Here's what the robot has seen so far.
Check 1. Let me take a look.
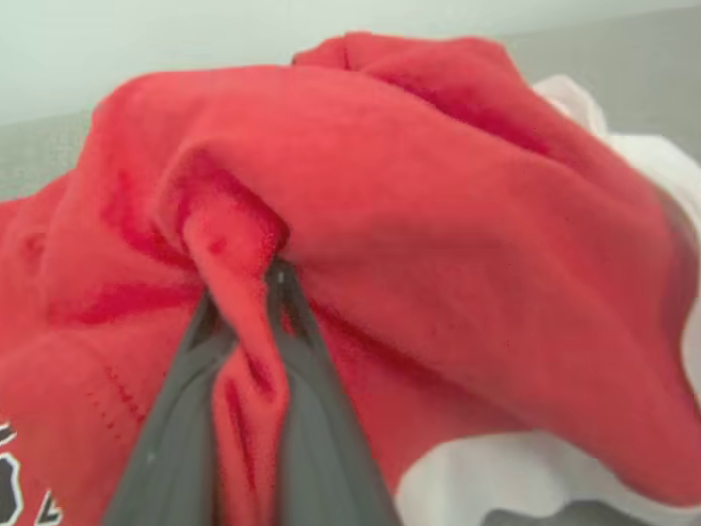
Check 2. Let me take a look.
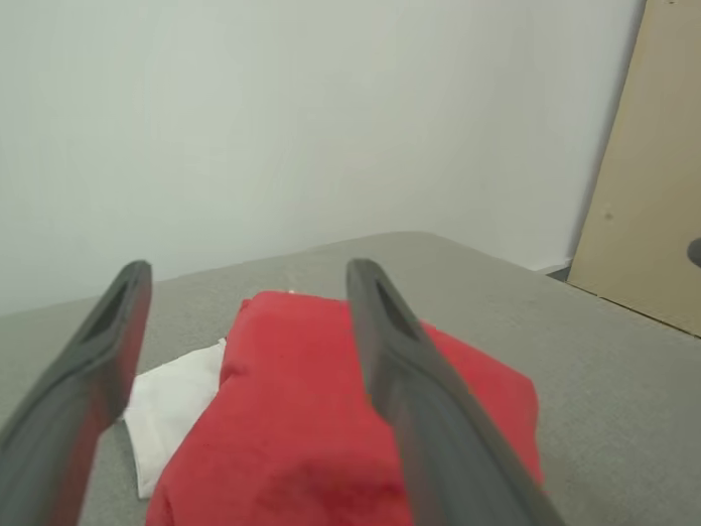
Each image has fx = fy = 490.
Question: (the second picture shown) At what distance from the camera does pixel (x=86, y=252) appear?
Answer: about 22.5 in

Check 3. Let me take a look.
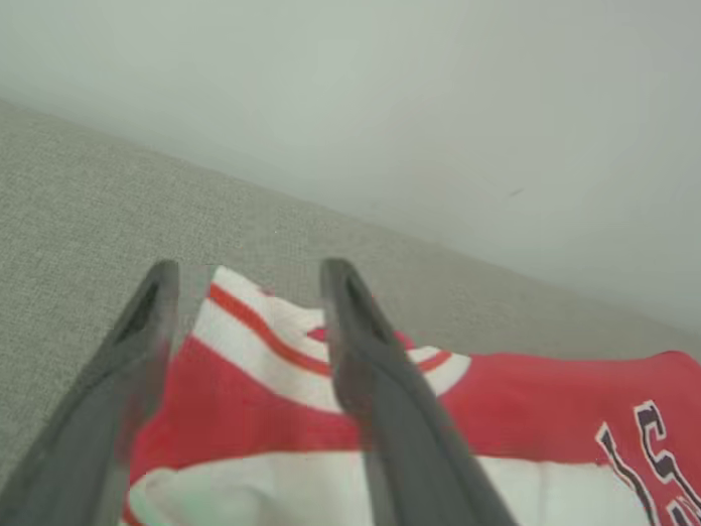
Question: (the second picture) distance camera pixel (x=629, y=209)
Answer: about 54.4 in

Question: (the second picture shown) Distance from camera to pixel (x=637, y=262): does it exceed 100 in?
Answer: no

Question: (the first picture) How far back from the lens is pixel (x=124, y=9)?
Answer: about 13.8 in

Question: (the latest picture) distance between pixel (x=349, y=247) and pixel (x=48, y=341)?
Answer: about 8.4 in

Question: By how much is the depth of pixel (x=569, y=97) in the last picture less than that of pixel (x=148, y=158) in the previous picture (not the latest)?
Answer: 5.2 in

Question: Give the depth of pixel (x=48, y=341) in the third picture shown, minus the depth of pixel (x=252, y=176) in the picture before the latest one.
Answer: -20.7 in

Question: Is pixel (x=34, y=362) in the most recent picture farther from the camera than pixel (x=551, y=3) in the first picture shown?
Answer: no

